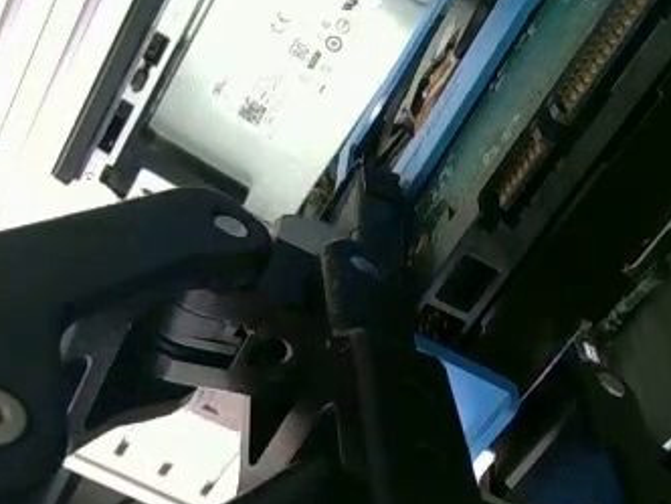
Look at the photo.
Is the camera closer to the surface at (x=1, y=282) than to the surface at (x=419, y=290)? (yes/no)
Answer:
Yes.
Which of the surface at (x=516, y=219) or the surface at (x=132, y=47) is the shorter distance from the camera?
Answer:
The surface at (x=516, y=219).
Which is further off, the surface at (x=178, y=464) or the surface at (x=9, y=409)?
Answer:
The surface at (x=178, y=464).
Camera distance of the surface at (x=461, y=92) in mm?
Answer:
142 millimeters.
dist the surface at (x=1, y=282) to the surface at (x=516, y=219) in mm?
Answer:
70 millimeters.
